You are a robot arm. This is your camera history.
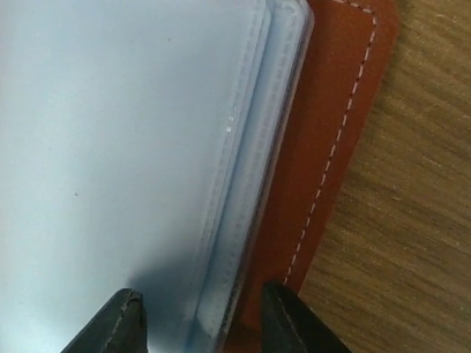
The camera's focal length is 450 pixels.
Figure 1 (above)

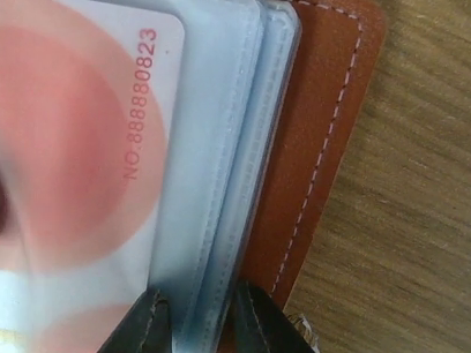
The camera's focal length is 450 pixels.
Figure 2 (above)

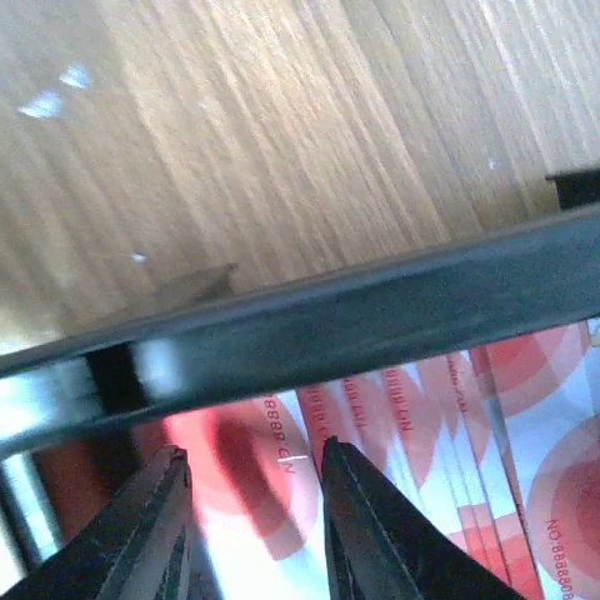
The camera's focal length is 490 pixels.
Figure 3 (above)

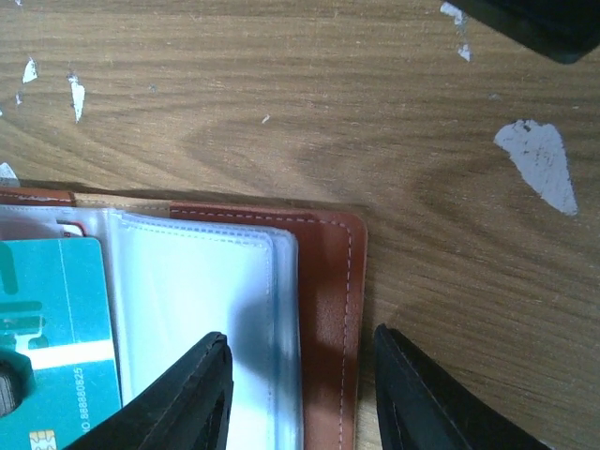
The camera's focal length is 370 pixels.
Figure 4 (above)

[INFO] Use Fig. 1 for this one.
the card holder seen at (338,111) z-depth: 8.4 centimeters.
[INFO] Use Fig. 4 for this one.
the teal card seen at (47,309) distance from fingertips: 8.8 centimeters.
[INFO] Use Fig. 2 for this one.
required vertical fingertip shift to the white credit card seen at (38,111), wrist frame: Up by 4.4 centimeters.
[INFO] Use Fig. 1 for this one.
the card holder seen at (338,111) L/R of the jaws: Right.
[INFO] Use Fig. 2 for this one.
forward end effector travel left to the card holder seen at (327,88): 0.7 centimeters.
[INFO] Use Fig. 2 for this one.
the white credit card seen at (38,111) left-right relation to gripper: Left.
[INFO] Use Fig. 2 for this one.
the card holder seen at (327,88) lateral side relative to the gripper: Right.
